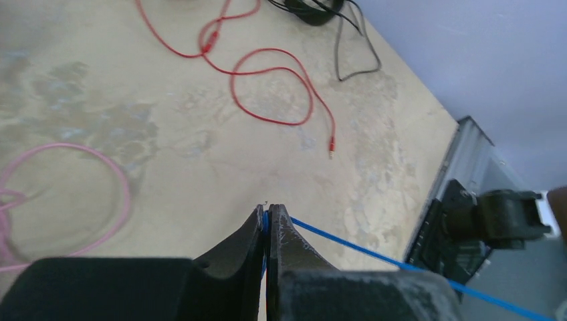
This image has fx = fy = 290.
Guess how far the spot at pixel (517,35) is from the lens. [centimeters] Leave out the unit. 52.9
Which is at less depth: the spot at pixel (214,166) or the spot at pixel (39,235)? spot at pixel (39,235)
Which is closest to the camera between the spot at pixel (260,116) and the spot at pixel (212,222)? spot at pixel (212,222)
From the camera's point of view, is the spot at pixel (315,66) or the spot at pixel (190,158) farther away? spot at pixel (315,66)
For the log: distance between the spot at pixel (517,35) and the spot at pixel (214,166) (centimeters)? Leave out the unit. 59.6
